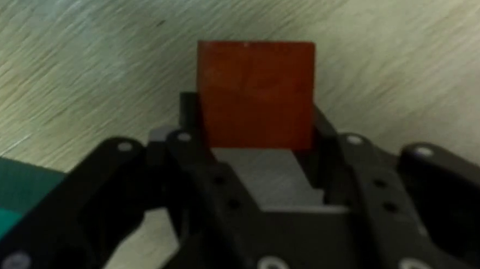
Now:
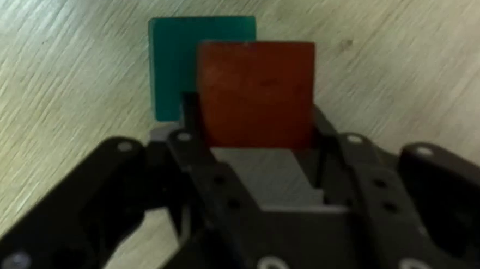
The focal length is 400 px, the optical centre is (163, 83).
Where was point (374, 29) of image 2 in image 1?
hidden
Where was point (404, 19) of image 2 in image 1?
hidden
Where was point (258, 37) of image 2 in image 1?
hidden
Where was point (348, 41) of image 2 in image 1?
hidden
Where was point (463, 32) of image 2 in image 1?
hidden
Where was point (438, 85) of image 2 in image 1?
out of view
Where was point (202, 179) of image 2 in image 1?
on the gripper
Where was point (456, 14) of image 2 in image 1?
hidden
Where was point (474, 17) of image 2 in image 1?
hidden
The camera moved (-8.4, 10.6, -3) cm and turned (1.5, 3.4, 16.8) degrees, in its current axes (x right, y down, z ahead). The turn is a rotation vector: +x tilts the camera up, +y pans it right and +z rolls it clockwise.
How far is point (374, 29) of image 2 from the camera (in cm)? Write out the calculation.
Match in image 1: hidden, so can't triangulate
Depth by eye ~ 25.0 cm
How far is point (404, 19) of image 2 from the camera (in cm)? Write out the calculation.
Match in image 1: hidden, so can't triangulate
Depth by eye ~ 25.2 cm
